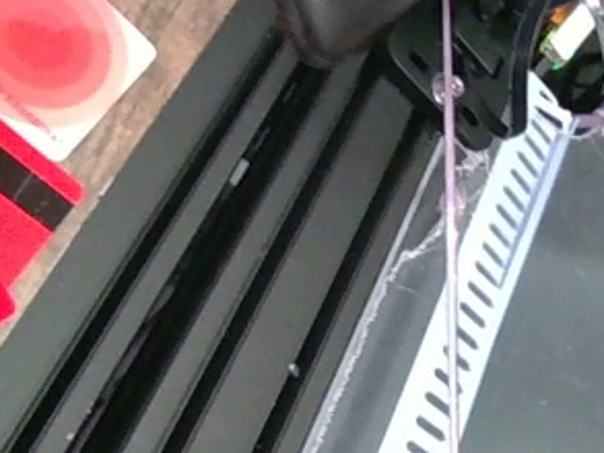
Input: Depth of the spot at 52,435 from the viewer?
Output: ~243mm.
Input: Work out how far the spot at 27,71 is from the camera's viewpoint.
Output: ~257mm.
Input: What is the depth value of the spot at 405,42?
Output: ~336mm.
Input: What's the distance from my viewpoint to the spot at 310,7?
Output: ~90mm.
